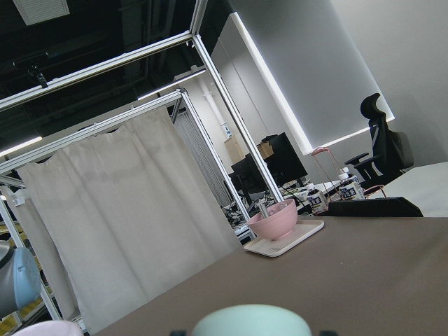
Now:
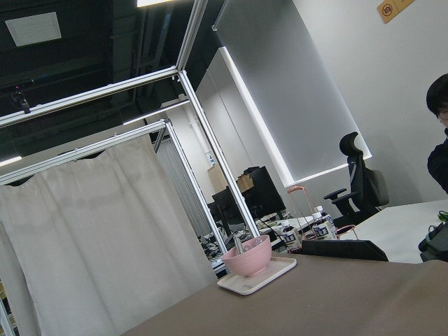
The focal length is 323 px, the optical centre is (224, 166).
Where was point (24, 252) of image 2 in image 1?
[54, 226]
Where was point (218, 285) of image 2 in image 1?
[244, 250]
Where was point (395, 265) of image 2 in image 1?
[431, 220]
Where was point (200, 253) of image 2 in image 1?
[224, 221]
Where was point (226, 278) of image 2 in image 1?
[253, 242]
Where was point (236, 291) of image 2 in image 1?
[264, 254]
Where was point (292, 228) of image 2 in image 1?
[318, 191]
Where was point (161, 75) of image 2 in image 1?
[174, 42]
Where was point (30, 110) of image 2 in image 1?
[47, 84]
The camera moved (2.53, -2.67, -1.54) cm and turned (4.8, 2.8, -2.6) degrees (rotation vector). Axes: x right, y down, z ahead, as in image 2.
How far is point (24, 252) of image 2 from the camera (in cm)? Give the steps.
Same point in image 1: (54, 226)
Lens distortion: small
Corrected for the turn = (54, 226) rotated by (-4.8, -2.8, 2.6) degrees = (27, 248)
Parallax in y = 248 - 252 = -4 px, too small to triangulate
Estimated depth ≈ 162.8 cm
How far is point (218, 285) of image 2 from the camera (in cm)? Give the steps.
Same point in image 1: (244, 250)
Lens distortion: small
Corrected for the turn = (244, 250) rotated by (-4.8, -2.8, 2.6) degrees = (224, 280)
Parallax in x = 224 - 218 = 6 px, too small to triangulate
Estimated depth ≈ 122.1 cm
